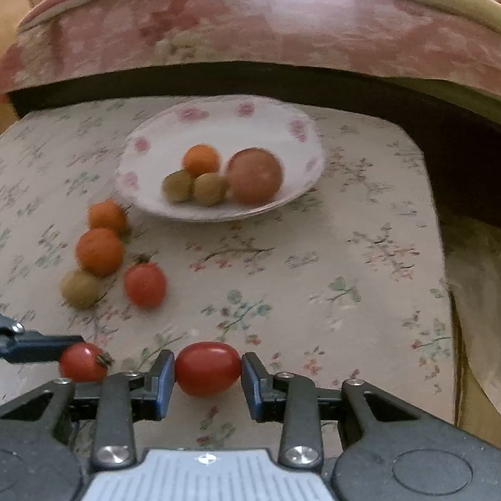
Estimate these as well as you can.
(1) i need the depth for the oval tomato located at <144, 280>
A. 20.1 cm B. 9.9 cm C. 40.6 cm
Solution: A. 20.1 cm
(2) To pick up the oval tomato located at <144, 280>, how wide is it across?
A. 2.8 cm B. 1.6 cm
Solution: A. 2.8 cm
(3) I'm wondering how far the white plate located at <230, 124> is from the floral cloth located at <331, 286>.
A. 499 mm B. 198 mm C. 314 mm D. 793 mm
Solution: B. 198 mm
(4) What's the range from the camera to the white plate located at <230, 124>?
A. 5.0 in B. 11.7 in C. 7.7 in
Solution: B. 11.7 in
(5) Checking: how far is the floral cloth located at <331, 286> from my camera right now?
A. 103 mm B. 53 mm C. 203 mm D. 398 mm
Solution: C. 203 mm
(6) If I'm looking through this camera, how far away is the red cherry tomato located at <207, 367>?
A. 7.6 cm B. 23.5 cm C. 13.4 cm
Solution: C. 13.4 cm
